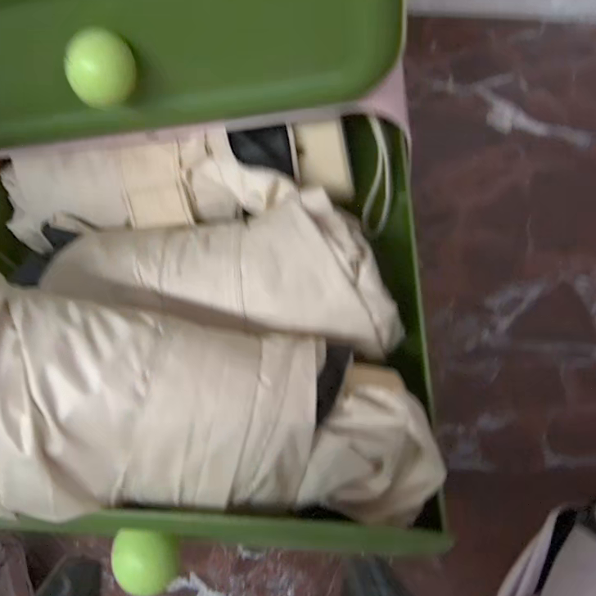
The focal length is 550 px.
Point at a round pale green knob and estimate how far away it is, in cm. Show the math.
Location: (97, 65)
Endpoints: (64, 67), (135, 67)
Size in the image = 135 - 64 = 71 px
Actual size: about 2.4 cm
Distance from the camera = focal length * actual size / size in the image = 550 * 2.4 / 71 = 18.6 cm
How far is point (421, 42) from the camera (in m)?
0.440
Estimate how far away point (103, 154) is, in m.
0.251
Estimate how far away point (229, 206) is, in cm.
24.1
